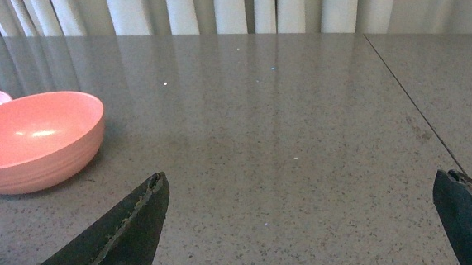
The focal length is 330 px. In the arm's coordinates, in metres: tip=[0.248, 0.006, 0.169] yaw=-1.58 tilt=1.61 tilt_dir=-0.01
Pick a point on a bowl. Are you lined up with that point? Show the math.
Bowl: pixel (52, 130)
Where the gripper would land if lowered vertically: below the picture
Error right in the picture ≈ -0.259 m
Error up in the picture ≈ 0.243 m
Picture right, in the arm's axes = (cos(yaw), sin(yaw)) = (cos(-1.58), sin(-1.58)) = (-0.009, -1.000)
Picture up, in the arm's axes = (-sin(yaw), cos(yaw)) = (1.000, -0.009)
Move = error right * picture right + error up * picture up = -0.259 * (-0.009, -1.000) + 0.243 * (1.000, -0.009) = (0.245, 0.257) m
New position = tip + move = (0.248, 0.006) + (0.245, 0.257) = (0.493, 0.263) m
Length of the move = sqrt(0.245^2 + 0.257^2) = 0.355 m
Lined up (within 0.02 m)? 0.355 >= 0.02, so no
